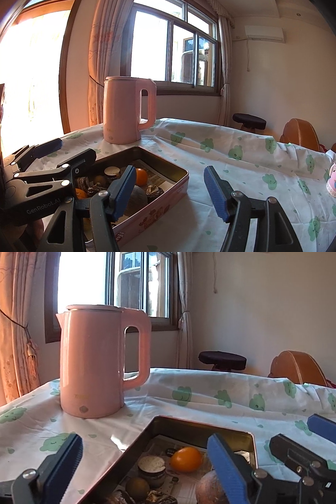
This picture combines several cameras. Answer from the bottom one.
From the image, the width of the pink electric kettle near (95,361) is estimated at 18.3 cm.
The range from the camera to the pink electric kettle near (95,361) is 33.1 cm.
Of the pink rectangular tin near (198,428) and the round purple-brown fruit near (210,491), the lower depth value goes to the round purple-brown fruit.
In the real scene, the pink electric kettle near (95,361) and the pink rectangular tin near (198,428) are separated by 21.3 cm, point to point.
